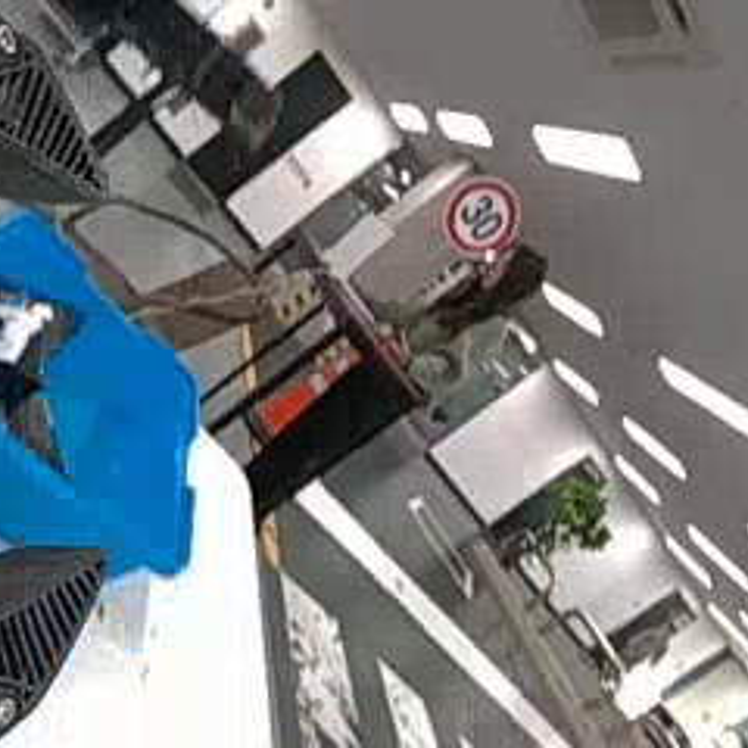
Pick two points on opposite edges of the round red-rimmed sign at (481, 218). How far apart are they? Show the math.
Physical size ≈ 43.4 cm
Endpoints: (444, 218), (518, 218)
Apparent size = 518 − 444 = 74 px
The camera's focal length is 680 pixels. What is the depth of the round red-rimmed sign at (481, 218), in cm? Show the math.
Distance from the camera = focal length × physical size / apparent size = 680 × 43.4 / 74 = 398.8 cm
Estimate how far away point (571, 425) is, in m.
9.111
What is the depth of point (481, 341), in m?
2.549
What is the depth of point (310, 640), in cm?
270.1
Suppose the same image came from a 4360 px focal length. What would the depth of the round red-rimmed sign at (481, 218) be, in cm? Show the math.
Distance from the camera = focal length × physical size / apparent size = 4360 × 43.4 / 74 = 2557.1 cm
